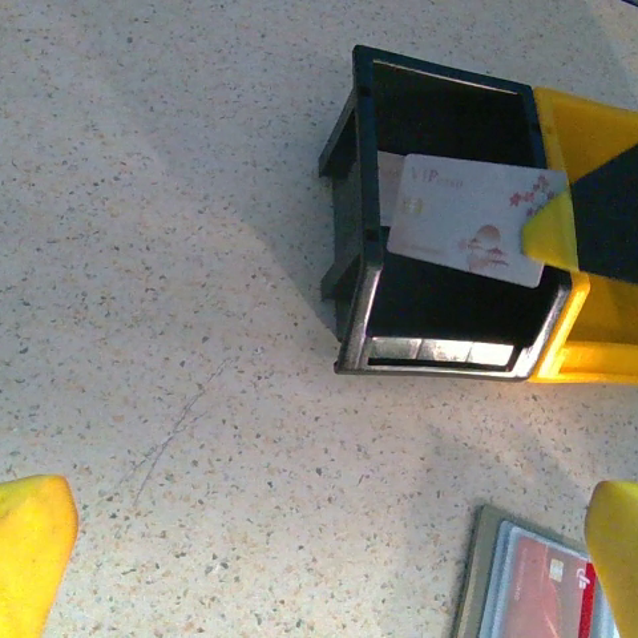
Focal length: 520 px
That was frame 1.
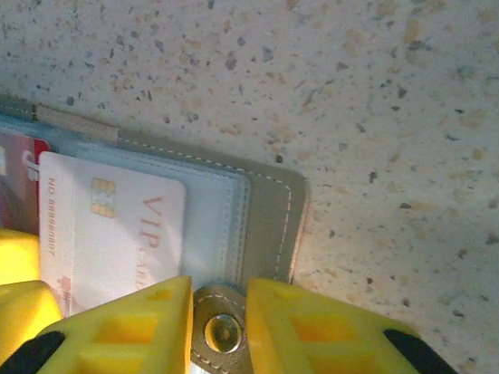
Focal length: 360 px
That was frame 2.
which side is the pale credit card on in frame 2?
left

